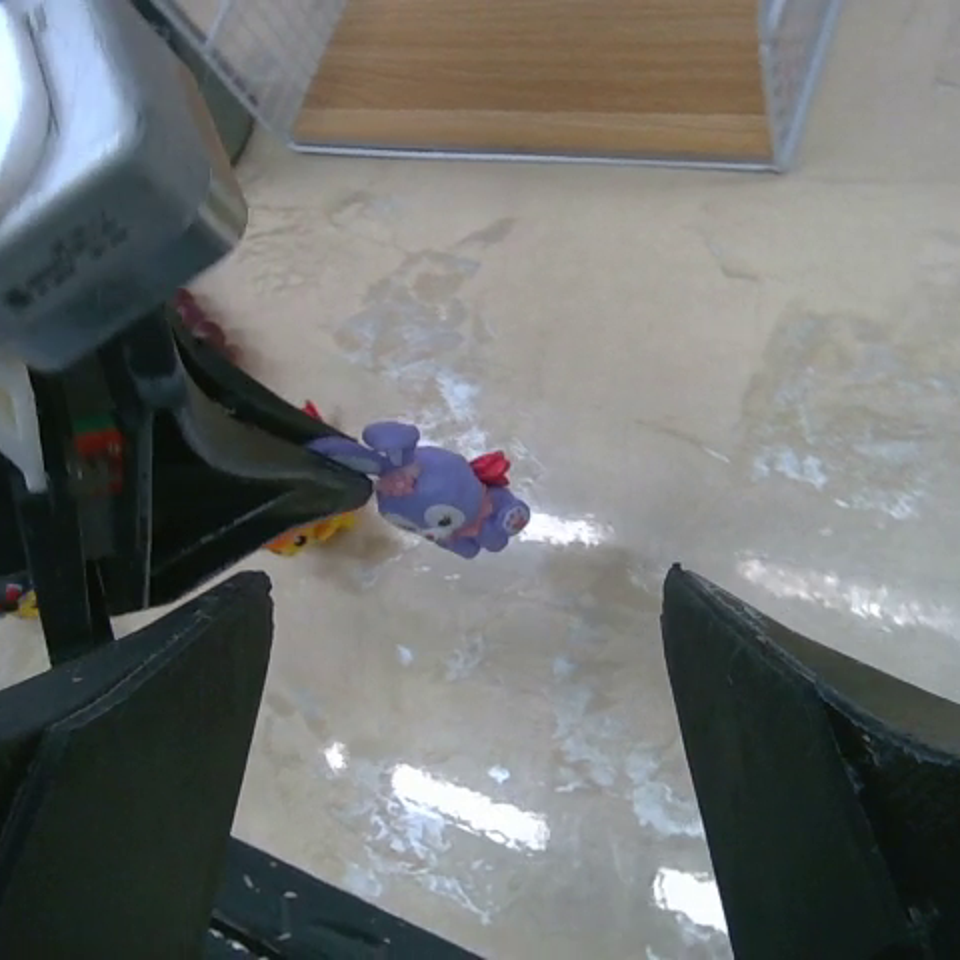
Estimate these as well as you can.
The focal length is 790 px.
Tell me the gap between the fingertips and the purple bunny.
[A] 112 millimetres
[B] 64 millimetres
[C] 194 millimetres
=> [A]
